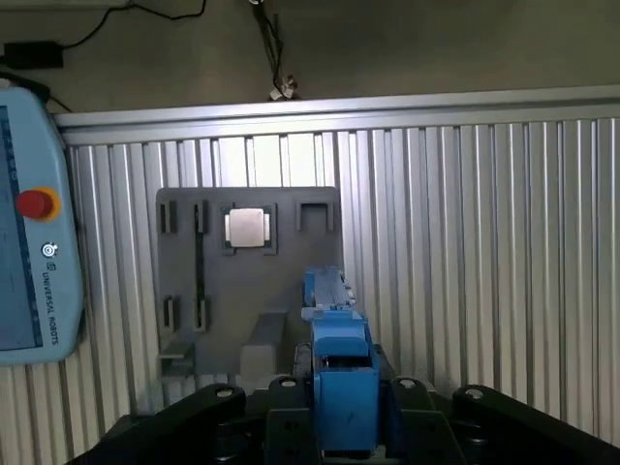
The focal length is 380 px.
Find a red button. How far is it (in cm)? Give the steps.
Position in the image: (37, 203)
Edge pixels: (34, 190), (34, 219)
Size in pixels = 219 - 190 = 29 px
True size ≈ 3.0 cm
Depth = focal length · true size / size in pixels = 380 · 3.0 / 29 = 39.3 cm
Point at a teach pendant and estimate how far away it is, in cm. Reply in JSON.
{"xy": [28, 252], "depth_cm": 40.4}
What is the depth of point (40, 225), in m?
0.400
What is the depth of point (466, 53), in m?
1.212
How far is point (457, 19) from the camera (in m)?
1.205
